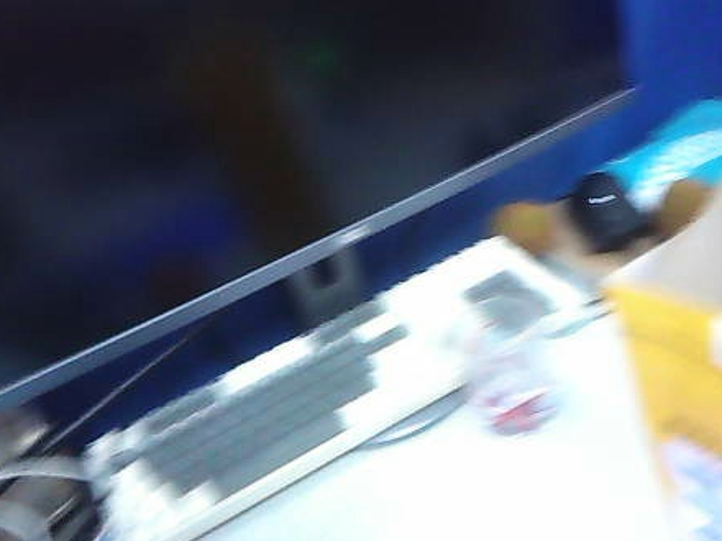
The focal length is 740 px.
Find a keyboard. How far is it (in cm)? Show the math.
Pixel: (205, 456)
Edge pixels: (108, 509), (556, 278)
Size in pixels = √((556 − 108)² + (509 − 278)²) = 504 px
Physical size ≈ 43.6 cm
Depth = focal length × physical size / size in pixels = 740 × 43.6 / 504 = 64.0 cm
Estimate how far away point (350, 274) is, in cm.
72.2
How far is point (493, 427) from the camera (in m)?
0.609
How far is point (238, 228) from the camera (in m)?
0.542
